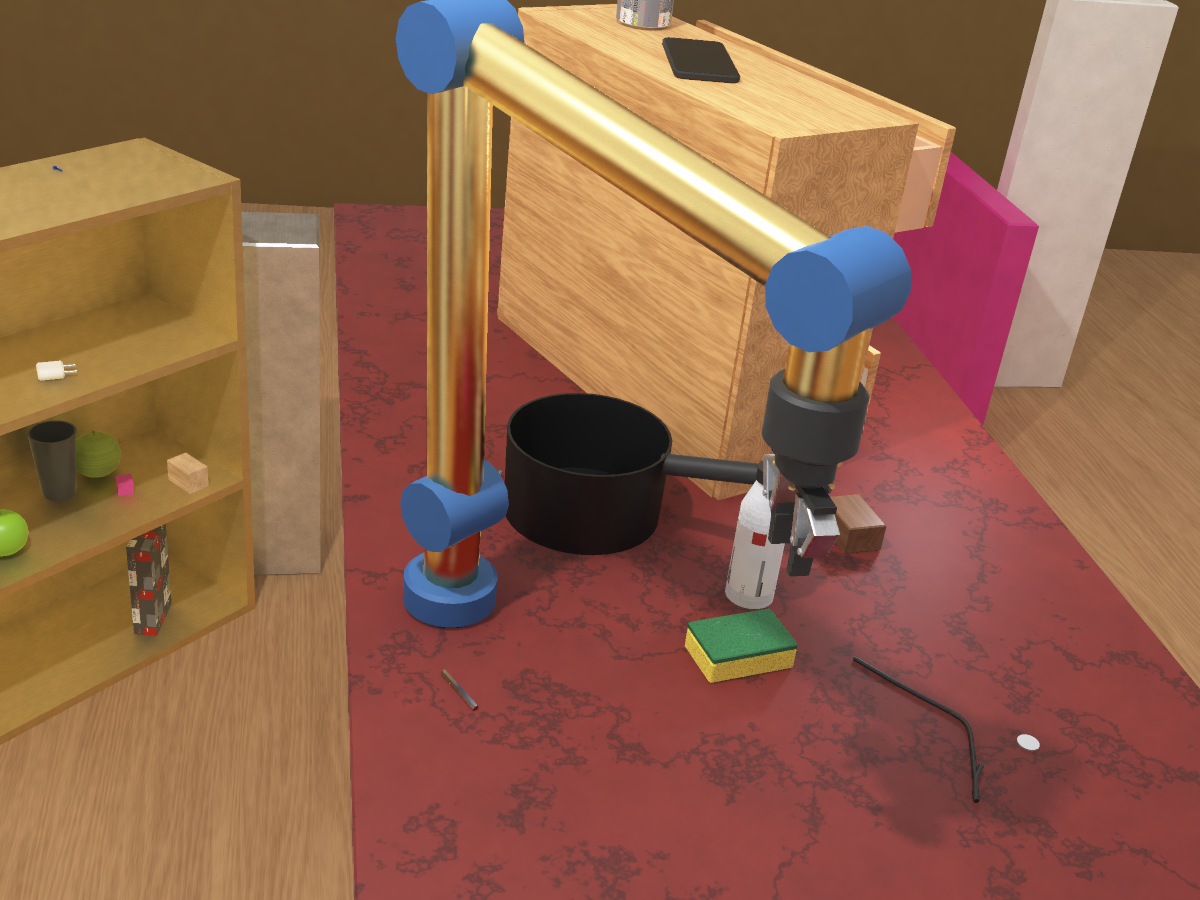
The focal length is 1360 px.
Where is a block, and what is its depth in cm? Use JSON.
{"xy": [857, 525], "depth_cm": 140.4}
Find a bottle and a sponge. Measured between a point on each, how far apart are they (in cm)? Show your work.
Bottle: pixel (754, 552), depth: about 128.3 cm
Sponge: pixel (740, 645), depth: about 121.8 cm
Offset across the image: about 8.1 cm
Depth offset = 128.3 - 121.8 = 6.5 cm
Straight-line distance = sqrt(offset across the image^2 + depth offset^2) = sqrt(8.1^2 + 6.5^2) = 10.4 cm
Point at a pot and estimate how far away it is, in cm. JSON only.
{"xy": [595, 449], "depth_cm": 148.9}
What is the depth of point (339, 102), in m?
3.853
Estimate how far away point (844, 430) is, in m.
0.893
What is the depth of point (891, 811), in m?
1.098
